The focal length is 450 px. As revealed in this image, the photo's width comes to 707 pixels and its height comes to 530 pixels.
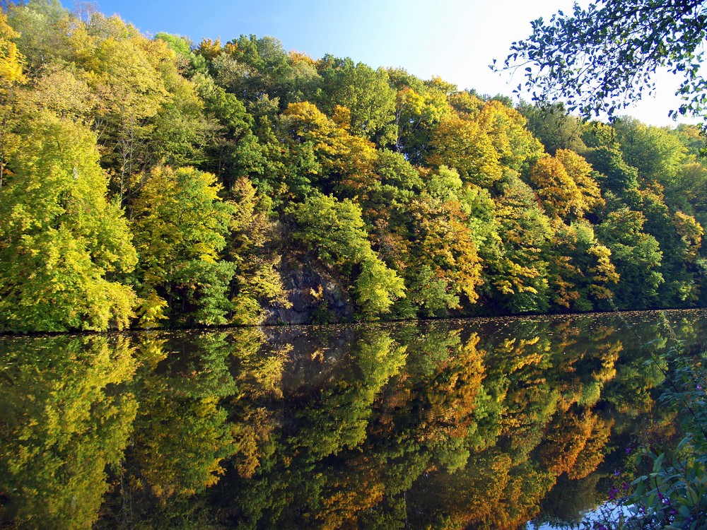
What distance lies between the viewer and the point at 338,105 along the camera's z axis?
127 feet

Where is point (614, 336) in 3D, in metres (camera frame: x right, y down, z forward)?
(12.95, 3.57, 22.44)

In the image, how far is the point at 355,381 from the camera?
12.1 m

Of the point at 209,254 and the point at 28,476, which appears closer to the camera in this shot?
the point at 28,476

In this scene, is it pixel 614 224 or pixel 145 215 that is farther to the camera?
pixel 614 224

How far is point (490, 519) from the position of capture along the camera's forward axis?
5273 mm

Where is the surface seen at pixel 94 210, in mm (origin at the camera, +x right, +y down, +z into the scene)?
(-12313, -2604, 21453)

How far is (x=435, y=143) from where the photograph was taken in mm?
41562

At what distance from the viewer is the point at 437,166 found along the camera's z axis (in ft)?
132

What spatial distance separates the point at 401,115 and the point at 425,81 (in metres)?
15.8

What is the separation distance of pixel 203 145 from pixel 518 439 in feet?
94.7

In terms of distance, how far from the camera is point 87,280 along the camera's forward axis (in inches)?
804

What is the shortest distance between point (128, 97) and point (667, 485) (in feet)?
102

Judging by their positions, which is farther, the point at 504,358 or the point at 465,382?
the point at 504,358

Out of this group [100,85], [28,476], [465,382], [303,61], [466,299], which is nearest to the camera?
[28,476]

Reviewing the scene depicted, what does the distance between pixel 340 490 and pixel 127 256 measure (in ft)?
66.0

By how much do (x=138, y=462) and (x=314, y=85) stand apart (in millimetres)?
42198

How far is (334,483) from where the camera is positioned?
237 inches

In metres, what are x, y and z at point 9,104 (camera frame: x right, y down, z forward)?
(-17.33, -8.07, 22.75)

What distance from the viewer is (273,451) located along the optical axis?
704 cm

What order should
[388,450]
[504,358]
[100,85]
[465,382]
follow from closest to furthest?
1. [388,450]
2. [465,382]
3. [504,358]
4. [100,85]

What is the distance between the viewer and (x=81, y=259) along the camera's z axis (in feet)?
66.9

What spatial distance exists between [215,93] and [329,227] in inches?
596
